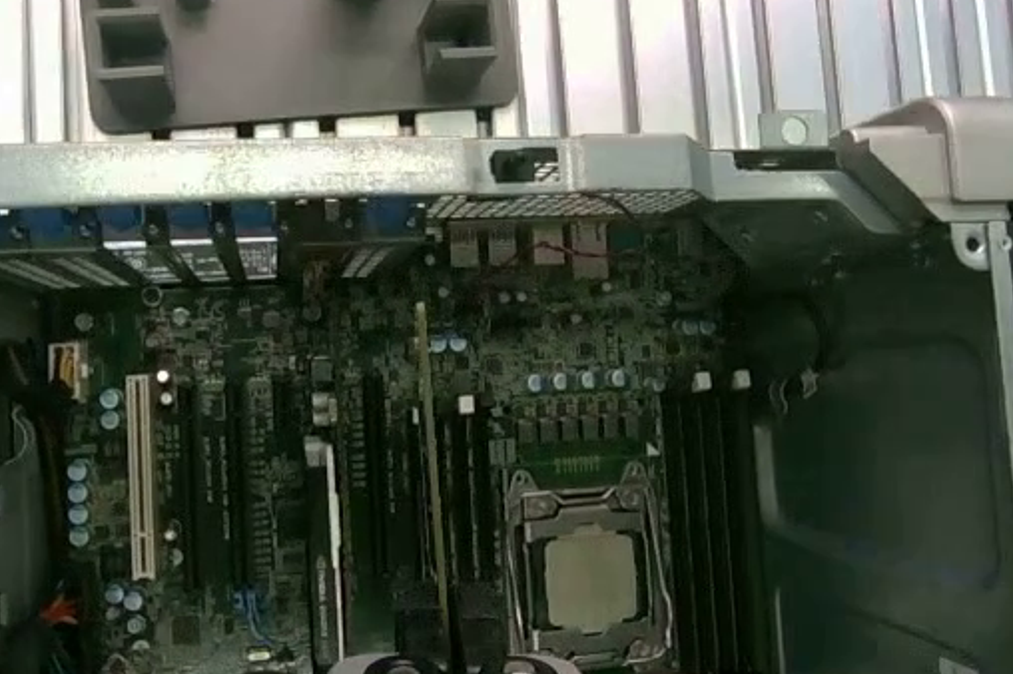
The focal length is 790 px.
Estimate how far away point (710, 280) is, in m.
0.39
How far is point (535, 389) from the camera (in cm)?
36.5
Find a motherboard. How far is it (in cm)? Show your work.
Position in the image: (260, 503)
Endpoints: (66, 498), (661, 439)
Size in pixels = √((661 - 66)² + (498 - 439)²) = 598 px
Actual size ≈ 27.1 cm
Distance = focal length × actual size / size in pixels = 790 × 27.1 / 598 = 35.8 cm
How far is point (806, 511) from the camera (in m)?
0.35
